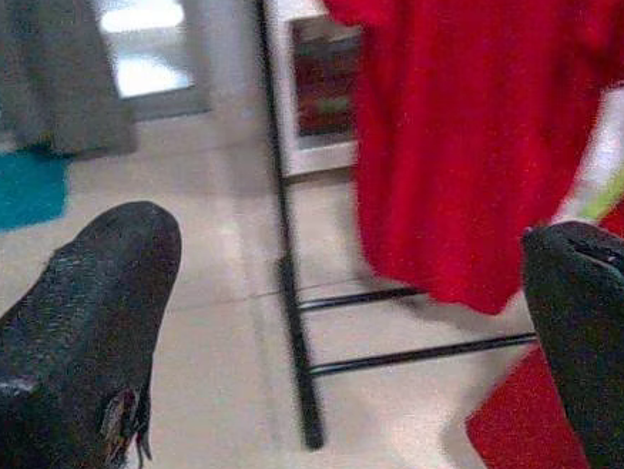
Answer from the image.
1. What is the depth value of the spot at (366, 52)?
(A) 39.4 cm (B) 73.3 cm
B
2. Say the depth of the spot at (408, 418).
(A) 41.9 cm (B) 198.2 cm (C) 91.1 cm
C
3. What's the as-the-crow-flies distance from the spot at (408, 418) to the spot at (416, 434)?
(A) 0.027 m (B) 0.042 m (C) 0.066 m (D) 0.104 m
A
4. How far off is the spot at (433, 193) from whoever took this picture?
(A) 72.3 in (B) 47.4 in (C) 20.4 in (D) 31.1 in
D
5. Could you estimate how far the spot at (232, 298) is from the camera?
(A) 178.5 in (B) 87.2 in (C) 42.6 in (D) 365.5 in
C
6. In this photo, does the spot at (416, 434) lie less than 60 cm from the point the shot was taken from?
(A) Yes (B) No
B
